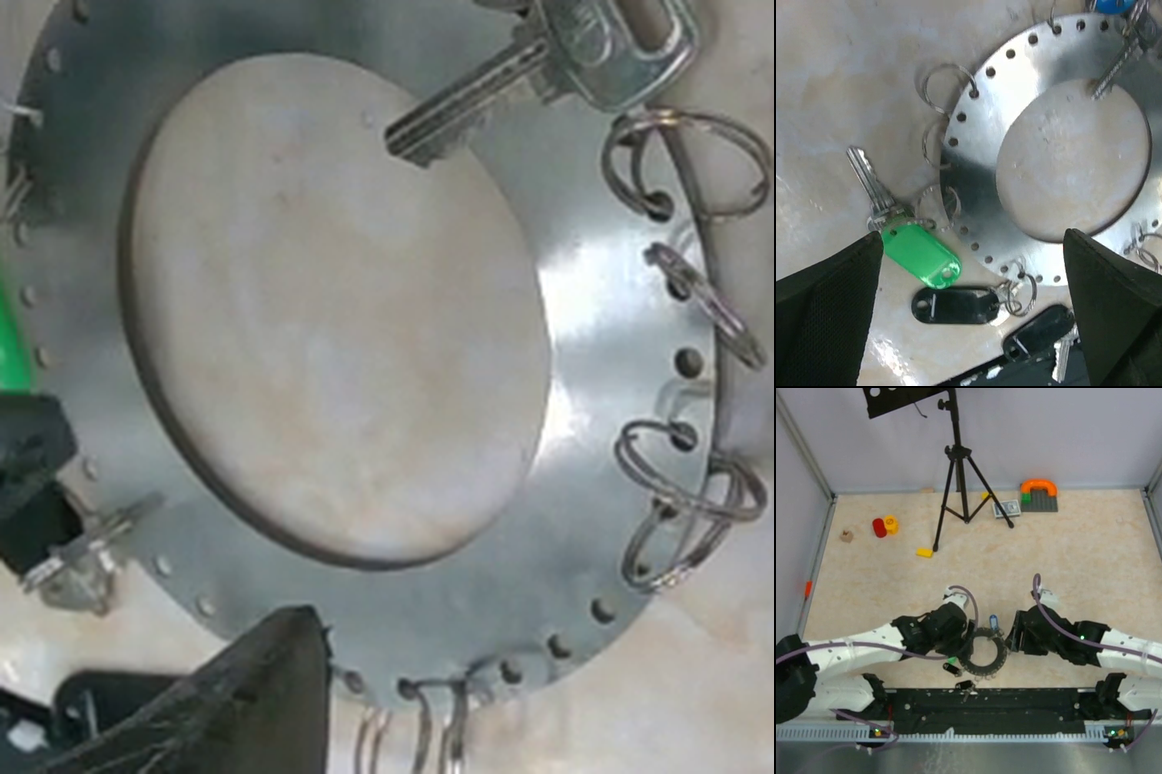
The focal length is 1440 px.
Q: Taking depth into account, what's the distance between the point at (44, 87) and the point at (353, 357)? Round it. Don't use digits.
A: Seven centimetres.
Q: how far the point at (77, 137) from the blue-tagged key at (616, 5)
Round it. Don't use digits.
A: Eleven centimetres.
Q: How much is the distance from the point at (200, 490) to the point at (164, 8)? Round it. Don't use digits.
A: Eight centimetres.
